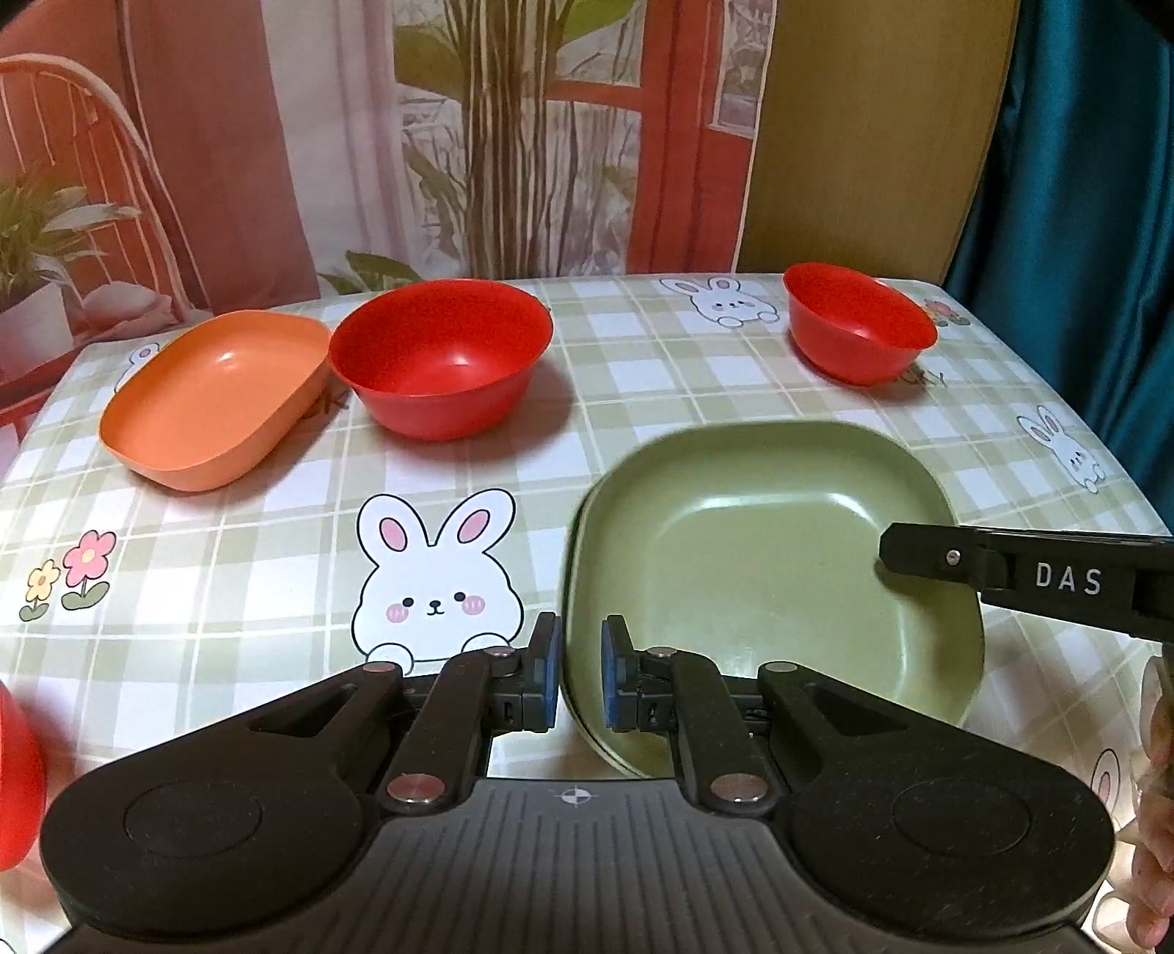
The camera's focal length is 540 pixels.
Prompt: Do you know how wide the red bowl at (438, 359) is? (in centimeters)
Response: Around 11.3 cm, I'd say.

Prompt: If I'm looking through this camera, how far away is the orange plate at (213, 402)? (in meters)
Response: Around 0.297 m.

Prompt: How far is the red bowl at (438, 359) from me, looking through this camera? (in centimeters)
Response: Somewhere near 31.7 cm.

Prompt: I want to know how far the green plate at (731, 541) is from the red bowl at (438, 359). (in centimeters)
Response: Somewhere around 20.8 cm.

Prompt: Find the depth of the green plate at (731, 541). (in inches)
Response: 8.1 in.

